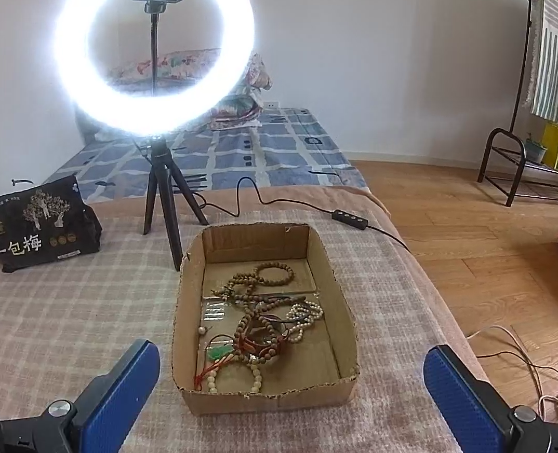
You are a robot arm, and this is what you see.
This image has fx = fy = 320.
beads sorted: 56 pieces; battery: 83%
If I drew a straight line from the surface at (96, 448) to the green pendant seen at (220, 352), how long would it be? Approximately 0.287 m.
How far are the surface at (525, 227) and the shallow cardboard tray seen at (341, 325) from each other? Approximately 1.500 m.
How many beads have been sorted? 56 pieces
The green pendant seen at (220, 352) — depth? Approximately 0.330 m.
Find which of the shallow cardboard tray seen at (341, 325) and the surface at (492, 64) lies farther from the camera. The surface at (492, 64).
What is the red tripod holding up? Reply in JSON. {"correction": "the tripod is black, not red", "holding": "ring light"}
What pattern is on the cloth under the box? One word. Plaid
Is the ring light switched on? Yes, the ring light is glowing brightly.
